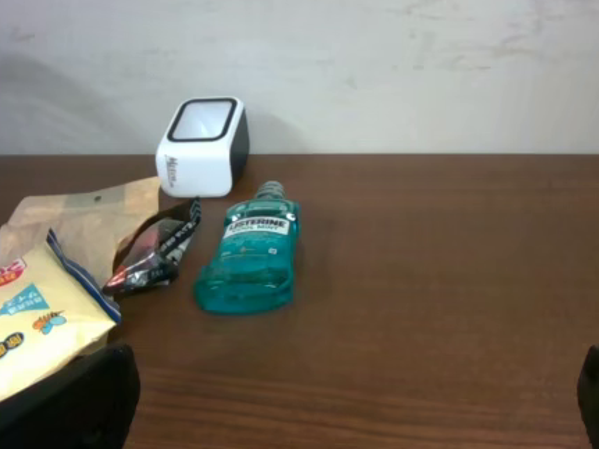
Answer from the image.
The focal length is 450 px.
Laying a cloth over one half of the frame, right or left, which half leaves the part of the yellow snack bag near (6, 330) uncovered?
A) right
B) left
A) right

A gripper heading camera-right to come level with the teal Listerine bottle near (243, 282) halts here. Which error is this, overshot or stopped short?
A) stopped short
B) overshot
B) overshot

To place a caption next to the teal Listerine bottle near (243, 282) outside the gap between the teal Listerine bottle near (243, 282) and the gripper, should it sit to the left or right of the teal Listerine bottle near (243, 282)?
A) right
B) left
B) left

